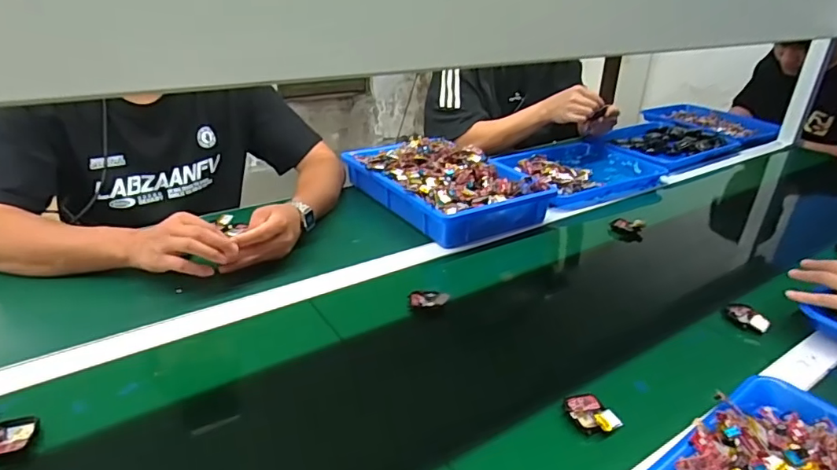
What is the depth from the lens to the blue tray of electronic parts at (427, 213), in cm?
98.6
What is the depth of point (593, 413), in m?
0.511
